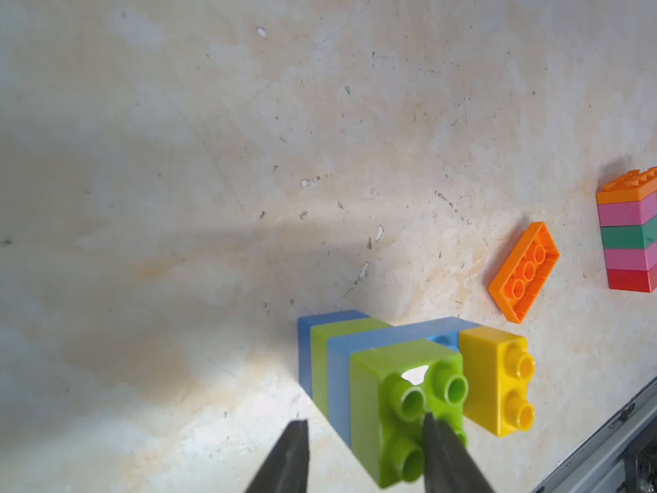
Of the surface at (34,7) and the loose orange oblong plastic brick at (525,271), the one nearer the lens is the surface at (34,7).
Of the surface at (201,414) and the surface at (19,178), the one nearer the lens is the surface at (19,178).
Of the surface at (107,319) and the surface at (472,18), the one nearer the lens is the surface at (107,319).
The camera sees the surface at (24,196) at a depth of 11.6 cm.
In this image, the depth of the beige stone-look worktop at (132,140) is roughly 12.8 cm.
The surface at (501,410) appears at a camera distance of 10.9 cm.
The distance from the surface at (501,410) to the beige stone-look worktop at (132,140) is 16.2 cm.
